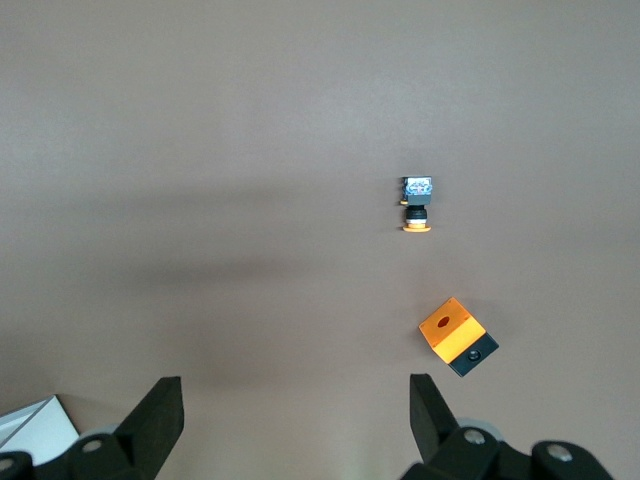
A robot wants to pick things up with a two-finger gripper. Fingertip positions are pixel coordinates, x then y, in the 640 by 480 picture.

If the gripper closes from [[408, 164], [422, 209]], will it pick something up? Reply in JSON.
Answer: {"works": false, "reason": "finger_hits_object"}

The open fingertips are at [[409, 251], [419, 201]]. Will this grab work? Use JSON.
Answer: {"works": false, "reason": "finger_hits_object"}

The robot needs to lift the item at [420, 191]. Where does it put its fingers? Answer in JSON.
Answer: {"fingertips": [[387, 208], [435, 211]]}

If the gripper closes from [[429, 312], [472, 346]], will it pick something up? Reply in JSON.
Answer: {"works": false, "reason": "finger_hits_object"}

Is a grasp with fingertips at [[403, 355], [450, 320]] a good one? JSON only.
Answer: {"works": false, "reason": "finger_hits_object"}

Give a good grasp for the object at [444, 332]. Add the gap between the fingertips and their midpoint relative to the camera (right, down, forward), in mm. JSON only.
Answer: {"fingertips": [[435, 357], [482, 318]], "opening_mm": 90, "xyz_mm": [201, 142, 567]}

